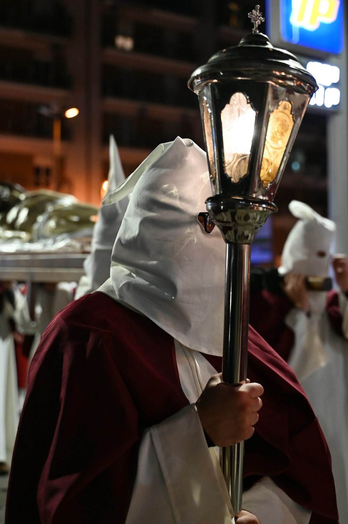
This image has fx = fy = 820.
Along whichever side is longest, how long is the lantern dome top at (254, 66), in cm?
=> 18.1cm
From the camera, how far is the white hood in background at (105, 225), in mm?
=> 2424mm
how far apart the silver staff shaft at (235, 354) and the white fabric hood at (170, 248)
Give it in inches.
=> 10.9in
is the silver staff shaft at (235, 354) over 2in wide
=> no
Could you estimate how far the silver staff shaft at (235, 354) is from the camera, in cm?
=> 134.1cm
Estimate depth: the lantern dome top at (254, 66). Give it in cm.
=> 126.4cm
